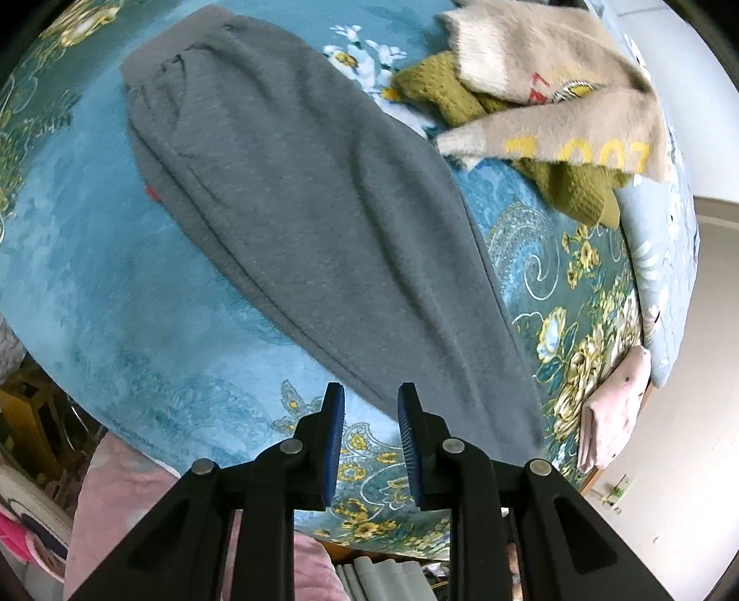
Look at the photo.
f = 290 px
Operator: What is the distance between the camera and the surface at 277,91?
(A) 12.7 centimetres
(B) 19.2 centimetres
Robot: (B)
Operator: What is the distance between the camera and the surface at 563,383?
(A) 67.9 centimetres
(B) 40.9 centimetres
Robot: (B)
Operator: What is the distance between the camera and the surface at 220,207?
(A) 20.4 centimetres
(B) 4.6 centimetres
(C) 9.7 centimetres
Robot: (A)
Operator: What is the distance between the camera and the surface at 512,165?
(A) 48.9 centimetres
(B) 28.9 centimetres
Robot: (B)
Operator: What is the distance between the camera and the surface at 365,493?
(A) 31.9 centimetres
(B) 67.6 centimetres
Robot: (A)
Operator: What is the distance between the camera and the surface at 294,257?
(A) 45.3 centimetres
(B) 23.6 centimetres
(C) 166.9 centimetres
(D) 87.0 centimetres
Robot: (B)
